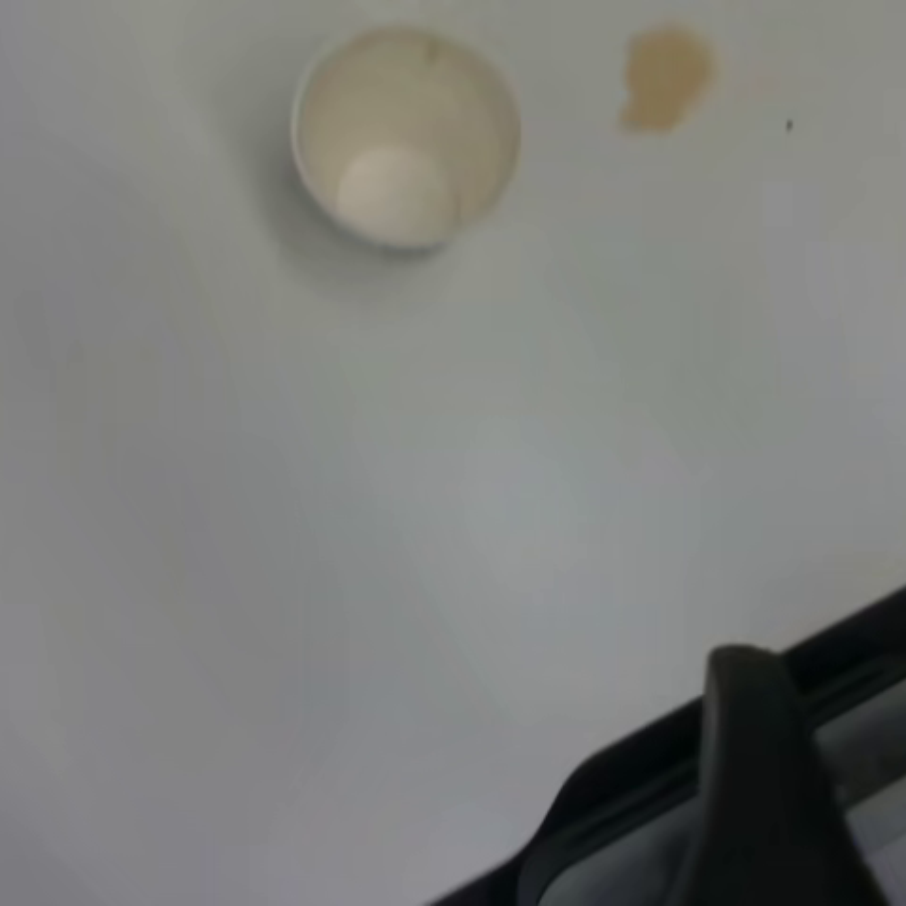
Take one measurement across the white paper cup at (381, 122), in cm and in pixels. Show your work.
Real size ≈ 9.8 cm
Edge pixels: (310, 74), (497, 199)
Size in pixels = √((497 − 310)² + (199 − 74)²) = 225 px
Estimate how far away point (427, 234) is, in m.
0.56
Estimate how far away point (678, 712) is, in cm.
57.8
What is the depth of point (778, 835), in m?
0.09
